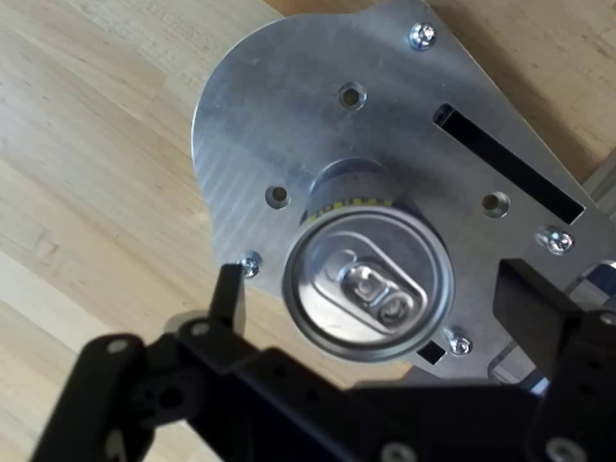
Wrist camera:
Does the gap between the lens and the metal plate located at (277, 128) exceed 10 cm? Yes
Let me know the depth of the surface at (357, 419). 7.8 cm
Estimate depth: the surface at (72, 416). 8.5 cm
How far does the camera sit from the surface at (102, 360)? 10.0 cm
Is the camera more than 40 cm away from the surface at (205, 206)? No
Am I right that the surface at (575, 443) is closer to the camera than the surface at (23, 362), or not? Yes
